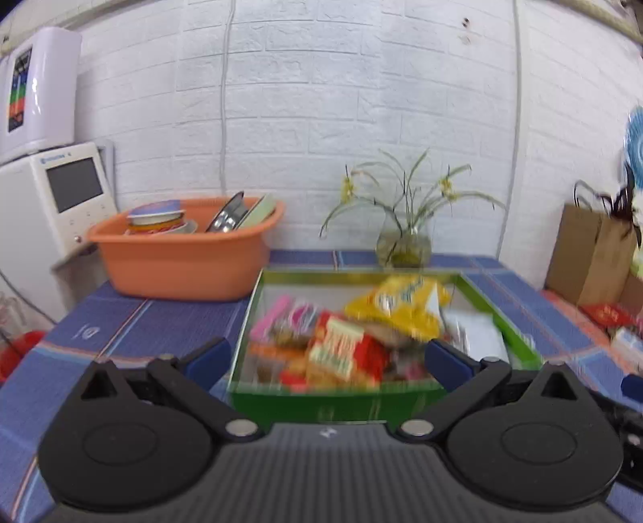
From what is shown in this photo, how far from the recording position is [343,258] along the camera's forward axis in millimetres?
598

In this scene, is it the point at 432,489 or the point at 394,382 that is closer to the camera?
the point at 432,489

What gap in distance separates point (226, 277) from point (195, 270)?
0.04 meters

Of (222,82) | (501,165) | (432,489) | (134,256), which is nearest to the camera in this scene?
(432,489)

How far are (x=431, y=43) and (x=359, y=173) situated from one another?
33.2 centimetres

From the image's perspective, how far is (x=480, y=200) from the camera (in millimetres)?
604

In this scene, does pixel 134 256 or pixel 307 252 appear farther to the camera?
pixel 307 252

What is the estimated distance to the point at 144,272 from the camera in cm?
36.9

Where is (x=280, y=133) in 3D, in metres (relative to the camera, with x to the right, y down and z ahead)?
(-0.099, -0.259, 0.535)

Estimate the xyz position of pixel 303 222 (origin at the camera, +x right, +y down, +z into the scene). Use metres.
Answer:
(-0.059, -0.092, 0.609)

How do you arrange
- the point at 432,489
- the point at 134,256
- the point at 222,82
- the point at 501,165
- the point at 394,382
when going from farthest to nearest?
the point at 501,165 → the point at 222,82 → the point at 134,256 → the point at 394,382 → the point at 432,489

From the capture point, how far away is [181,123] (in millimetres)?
508

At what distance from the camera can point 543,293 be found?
0.65 m

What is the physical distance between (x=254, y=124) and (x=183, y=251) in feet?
1.03

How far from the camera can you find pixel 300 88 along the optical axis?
0.50 meters

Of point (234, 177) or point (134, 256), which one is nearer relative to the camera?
point (134, 256)

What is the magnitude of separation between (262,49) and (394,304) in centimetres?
53.4

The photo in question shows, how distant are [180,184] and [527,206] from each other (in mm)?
801

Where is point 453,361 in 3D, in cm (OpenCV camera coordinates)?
(4.8, 3.7, 10.7)

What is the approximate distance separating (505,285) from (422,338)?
0.38 m

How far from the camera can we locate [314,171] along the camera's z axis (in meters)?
0.57

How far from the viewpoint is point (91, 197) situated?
1.514 feet

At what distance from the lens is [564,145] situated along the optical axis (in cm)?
54.3
